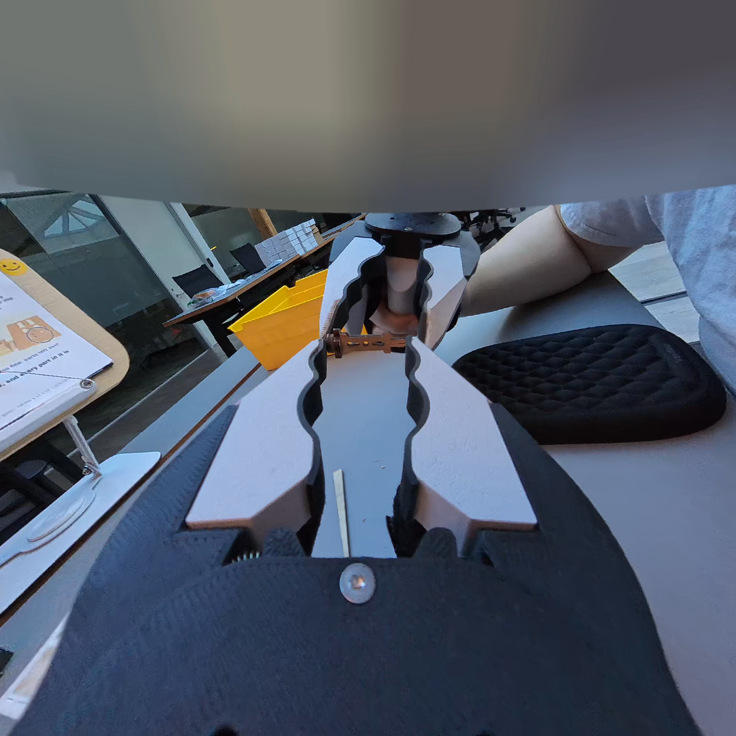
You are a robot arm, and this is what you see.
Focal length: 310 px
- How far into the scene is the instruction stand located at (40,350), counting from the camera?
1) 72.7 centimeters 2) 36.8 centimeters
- 2
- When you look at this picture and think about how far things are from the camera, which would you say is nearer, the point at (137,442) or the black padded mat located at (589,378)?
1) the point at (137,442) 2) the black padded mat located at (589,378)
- 2
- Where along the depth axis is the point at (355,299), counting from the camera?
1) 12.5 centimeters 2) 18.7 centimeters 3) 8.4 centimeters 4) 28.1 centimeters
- 2
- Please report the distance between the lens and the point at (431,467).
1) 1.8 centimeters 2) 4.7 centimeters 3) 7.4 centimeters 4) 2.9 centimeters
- 3
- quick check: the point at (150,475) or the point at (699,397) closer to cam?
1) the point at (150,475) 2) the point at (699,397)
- 2
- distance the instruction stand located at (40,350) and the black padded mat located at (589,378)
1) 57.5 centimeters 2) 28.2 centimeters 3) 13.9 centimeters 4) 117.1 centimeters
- 1
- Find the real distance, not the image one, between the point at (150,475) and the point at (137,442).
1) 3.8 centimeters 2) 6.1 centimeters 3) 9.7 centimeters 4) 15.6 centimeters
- 4
